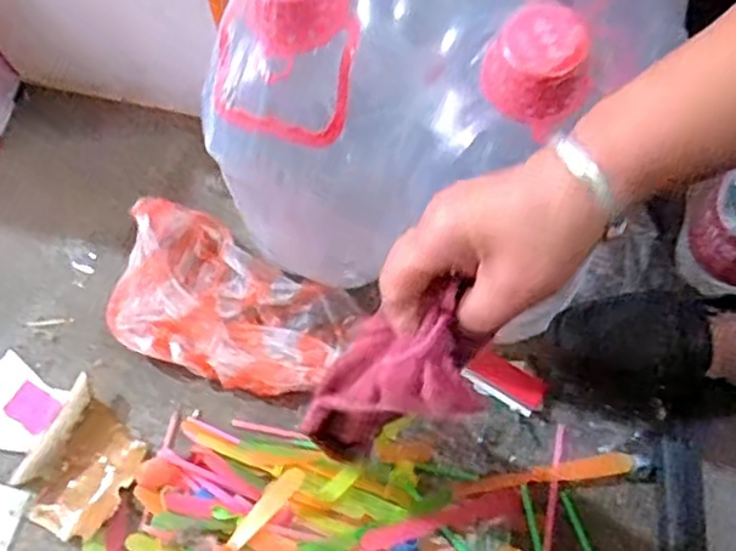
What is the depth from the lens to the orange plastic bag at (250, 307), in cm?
70.1
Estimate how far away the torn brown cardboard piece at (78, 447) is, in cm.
67.5
